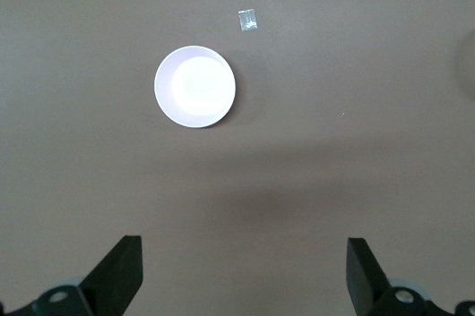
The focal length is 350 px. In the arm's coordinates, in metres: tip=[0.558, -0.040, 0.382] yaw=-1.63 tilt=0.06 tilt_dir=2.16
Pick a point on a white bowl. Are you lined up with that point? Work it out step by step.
White bowl: at (194, 81)
Going straight down, the gripper lands at: (274, 121)
Gap right in the picture: about -0.122 m
Gap up in the picture: about 0.064 m
Picture right, in the arm's axes = (cos(yaw), sin(yaw)) = (cos(-1.63), sin(-1.63)) = (-0.059, -0.998)
Picture up, in the arm's axes = (-sin(yaw), cos(yaw)) = (0.998, -0.059)
Move = gap right * picture right + gap up * picture up = -0.122 * (-0.059, -0.998) + 0.064 * (0.998, -0.059) = (0.071, 0.118) m
Goal = tip + move = (0.558, -0.040) + (0.071, 0.118) = (0.629, 0.078) m
Distance to move = sqrt(0.071^2 + 0.118^2) = 0.138 m
Lined up (within 0.02 m)? 0.138 >= 0.02, so no
